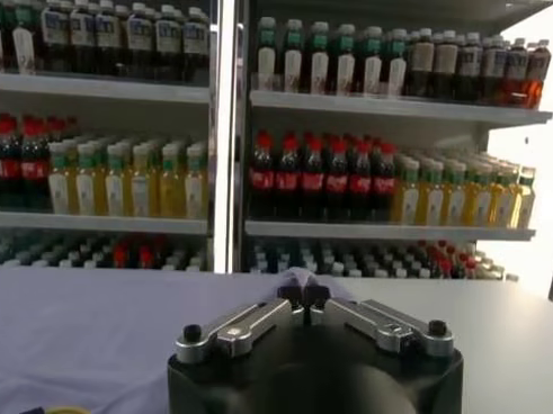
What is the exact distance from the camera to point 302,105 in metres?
1.012

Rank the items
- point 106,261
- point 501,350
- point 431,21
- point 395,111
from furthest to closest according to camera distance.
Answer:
point 431,21
point 106,261
point 395,111
point 501,350

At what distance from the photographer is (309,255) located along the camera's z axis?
1.169 m

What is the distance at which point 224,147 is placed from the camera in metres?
0.903

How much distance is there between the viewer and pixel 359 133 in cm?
137.1

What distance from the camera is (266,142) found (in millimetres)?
1040

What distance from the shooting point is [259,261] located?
3.843 feet

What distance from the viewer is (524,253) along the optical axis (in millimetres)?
1286

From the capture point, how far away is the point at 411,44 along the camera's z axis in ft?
3.410

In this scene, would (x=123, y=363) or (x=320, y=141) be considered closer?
(x=123, y=363)

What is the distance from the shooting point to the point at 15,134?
3.398ft

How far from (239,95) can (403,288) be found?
0.614 meters

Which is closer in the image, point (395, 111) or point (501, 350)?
point (501, 350)

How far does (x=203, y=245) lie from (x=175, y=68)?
0.568m

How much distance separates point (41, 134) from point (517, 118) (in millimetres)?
1339

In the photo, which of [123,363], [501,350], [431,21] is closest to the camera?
[123,363]

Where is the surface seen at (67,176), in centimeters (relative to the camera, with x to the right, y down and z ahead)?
(-56.6, -8.4, 103.2)

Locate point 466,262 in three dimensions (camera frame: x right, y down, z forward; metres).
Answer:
(0.595, 0.174, 1.134)

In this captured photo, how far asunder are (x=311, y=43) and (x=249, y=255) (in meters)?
0.689

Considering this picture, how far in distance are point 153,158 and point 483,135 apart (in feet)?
3.908

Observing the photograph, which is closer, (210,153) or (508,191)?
(210,153)

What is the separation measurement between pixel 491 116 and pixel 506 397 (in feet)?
3.088

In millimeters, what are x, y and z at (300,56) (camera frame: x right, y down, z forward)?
(65, -407, 1013)
